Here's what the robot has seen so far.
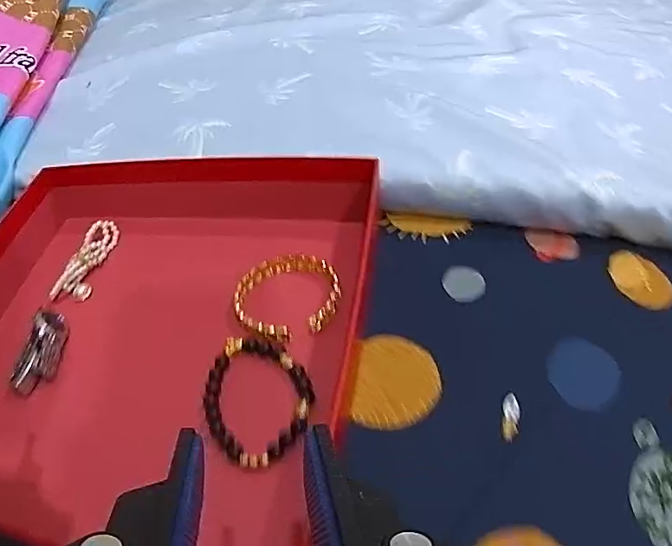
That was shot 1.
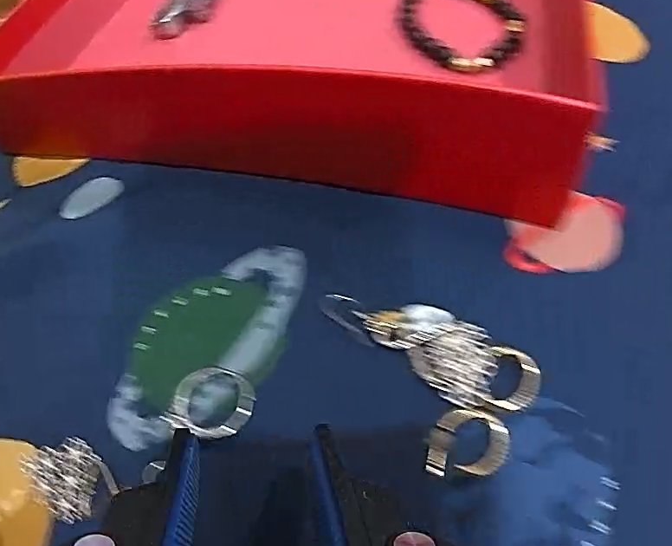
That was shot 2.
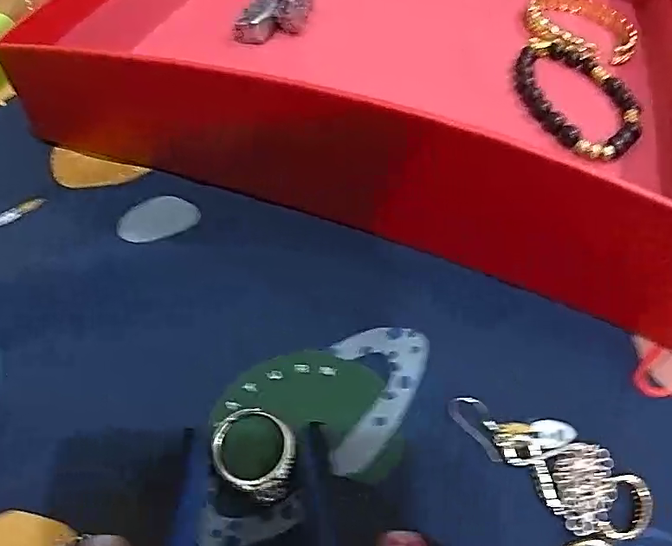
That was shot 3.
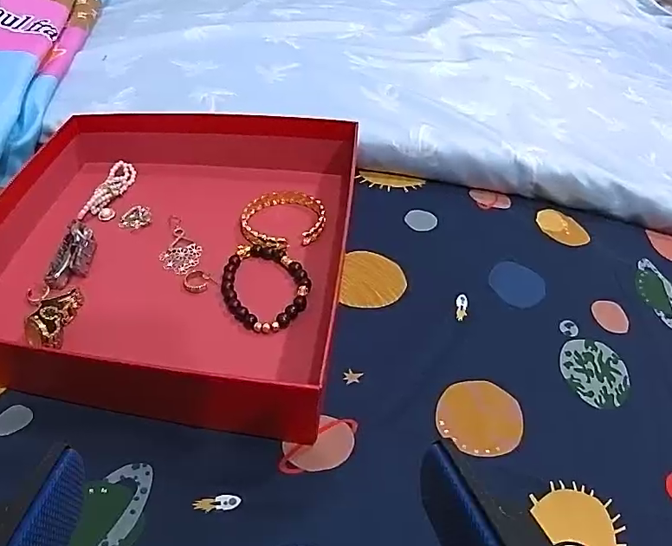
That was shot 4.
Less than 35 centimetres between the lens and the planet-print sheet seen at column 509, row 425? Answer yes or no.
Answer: Yes
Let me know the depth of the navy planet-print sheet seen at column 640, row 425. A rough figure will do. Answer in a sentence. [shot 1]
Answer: The navy planet-print sheet seen at column 640, row 425 sits about 23 centimetres away.
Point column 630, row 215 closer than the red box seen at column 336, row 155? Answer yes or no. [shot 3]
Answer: Yes
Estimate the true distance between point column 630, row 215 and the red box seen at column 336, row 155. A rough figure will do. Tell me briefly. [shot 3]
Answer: Around 7 centimetres.
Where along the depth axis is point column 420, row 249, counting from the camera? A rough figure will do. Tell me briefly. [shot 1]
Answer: 32 centimetres.
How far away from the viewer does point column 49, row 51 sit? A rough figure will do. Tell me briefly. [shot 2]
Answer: Somewhere near 23 centimetres.
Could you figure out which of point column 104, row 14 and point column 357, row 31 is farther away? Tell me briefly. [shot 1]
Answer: Point column 104, row 14.
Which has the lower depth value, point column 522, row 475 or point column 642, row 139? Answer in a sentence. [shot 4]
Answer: The closer one is point column 522, row 475.
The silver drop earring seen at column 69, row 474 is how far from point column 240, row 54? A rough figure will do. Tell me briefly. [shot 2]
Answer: roughly 18 centimetres
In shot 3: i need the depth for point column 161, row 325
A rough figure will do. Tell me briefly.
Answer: About 14 centimetres.
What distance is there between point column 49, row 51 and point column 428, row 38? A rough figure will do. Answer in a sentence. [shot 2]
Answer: That's roughly 18 centimetres.
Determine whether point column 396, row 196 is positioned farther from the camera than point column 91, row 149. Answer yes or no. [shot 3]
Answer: No
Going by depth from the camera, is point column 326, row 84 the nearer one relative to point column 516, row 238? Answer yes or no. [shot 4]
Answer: No
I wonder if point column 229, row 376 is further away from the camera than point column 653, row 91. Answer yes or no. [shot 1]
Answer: No
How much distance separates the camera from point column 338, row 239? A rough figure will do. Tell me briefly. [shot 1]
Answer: Estimated at 33 centimetres.
